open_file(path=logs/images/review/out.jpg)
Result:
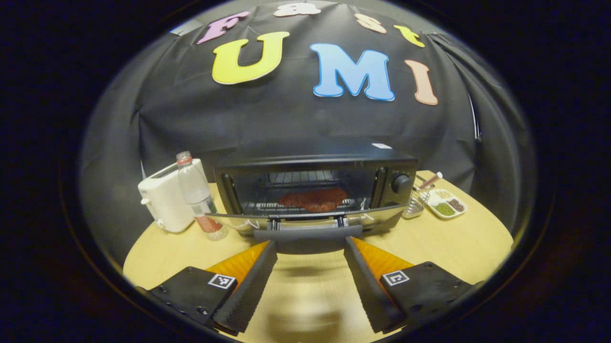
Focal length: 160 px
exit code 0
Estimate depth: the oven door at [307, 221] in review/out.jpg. 15.0 cm
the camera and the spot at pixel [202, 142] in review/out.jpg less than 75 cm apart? Yep
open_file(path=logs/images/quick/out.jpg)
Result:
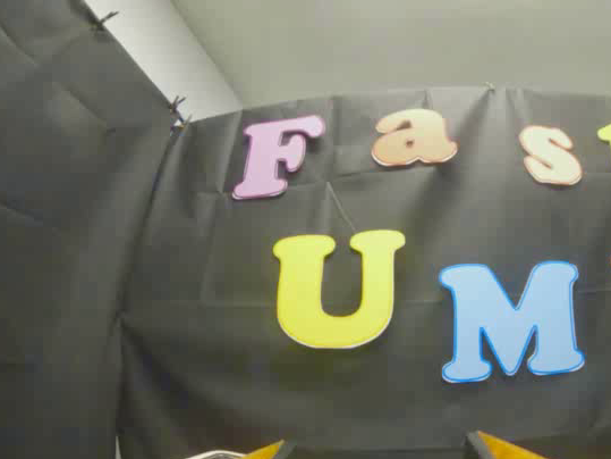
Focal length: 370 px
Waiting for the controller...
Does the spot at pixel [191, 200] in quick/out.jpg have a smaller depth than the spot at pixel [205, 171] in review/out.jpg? Nope
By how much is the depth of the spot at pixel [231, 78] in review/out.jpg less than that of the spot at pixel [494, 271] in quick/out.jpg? 41.3 cm
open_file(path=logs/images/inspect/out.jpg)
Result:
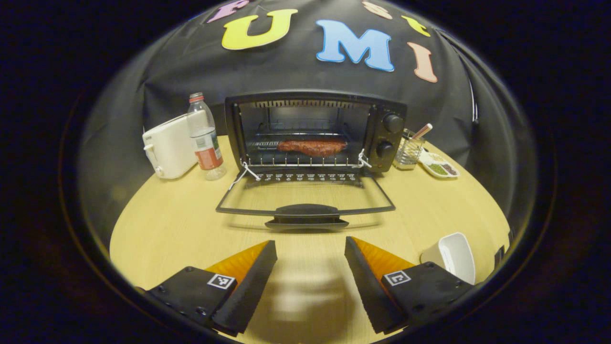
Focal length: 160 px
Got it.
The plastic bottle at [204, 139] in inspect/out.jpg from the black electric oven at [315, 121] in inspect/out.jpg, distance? 38.5 cm
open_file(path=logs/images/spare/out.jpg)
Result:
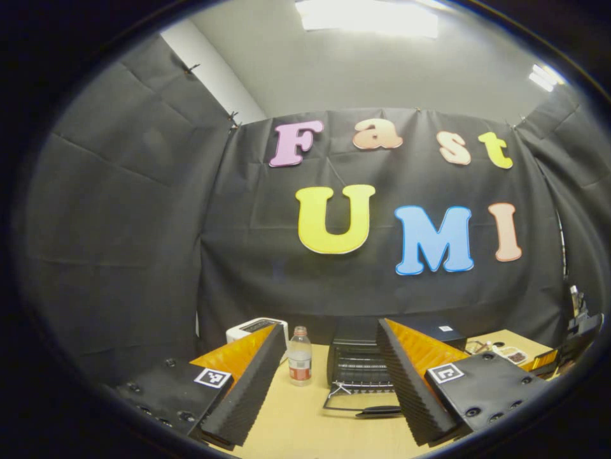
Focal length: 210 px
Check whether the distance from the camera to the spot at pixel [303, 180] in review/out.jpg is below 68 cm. Yep
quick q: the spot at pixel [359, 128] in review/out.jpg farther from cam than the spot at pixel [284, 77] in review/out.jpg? Yep
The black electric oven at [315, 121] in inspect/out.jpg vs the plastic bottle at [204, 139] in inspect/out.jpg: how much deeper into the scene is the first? 25.3 cm
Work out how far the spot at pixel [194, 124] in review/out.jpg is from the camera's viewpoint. 48.8 cm
